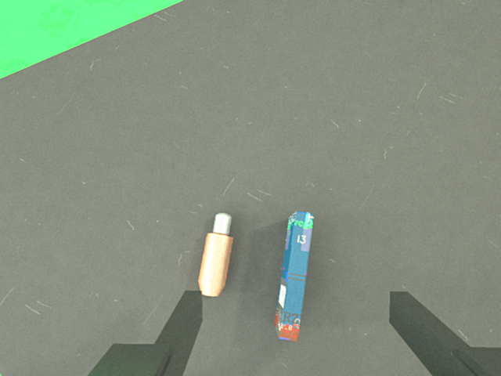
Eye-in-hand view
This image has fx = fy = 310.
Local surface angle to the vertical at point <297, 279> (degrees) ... 90°
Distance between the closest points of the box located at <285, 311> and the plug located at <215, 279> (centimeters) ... 3 centimetres
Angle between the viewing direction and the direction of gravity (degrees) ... 12°
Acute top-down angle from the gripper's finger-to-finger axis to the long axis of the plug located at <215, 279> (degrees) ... 81°
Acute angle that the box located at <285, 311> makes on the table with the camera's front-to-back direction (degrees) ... 9°
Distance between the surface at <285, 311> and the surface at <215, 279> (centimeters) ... 5 centimetres
